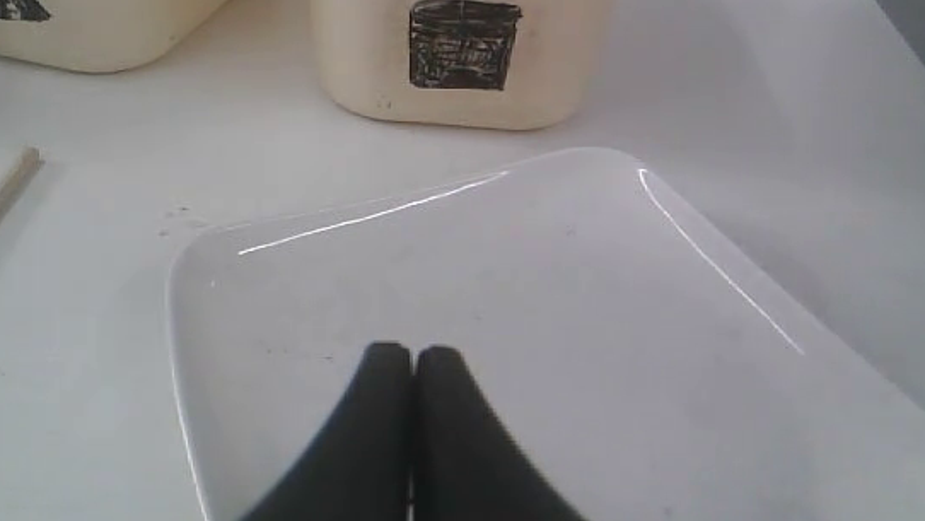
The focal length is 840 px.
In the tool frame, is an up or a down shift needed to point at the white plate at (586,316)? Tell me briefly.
The gripper should go down.

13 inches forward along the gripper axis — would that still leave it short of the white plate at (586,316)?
No

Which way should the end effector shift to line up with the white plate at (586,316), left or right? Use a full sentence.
In the photo, the white plate at (586,316) is found to the right of the gripper.

